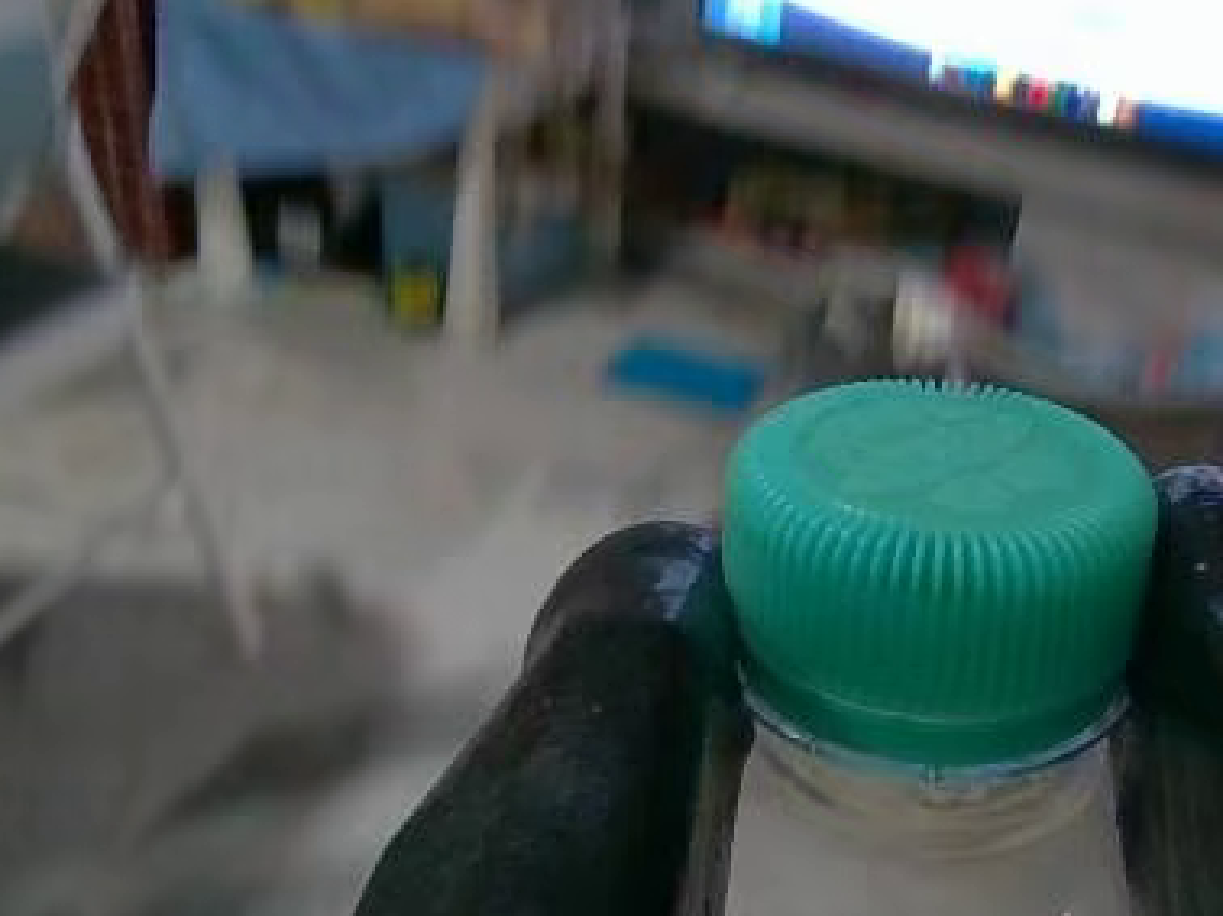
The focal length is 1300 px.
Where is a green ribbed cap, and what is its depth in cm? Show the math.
Location: (933, 703)
Edge pixels: (723, 563), (1143, 591)
Apparent size = √((1143 - 723)² + (591 - 563)²) = 421 px
True size ≈ 2.7 cm
Depth = focal length × true size / apparent size = 1300 × 2.7 / 421 = 8.3 cm
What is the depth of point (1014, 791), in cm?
8.5
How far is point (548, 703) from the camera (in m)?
0.070
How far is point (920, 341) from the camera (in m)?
1.379
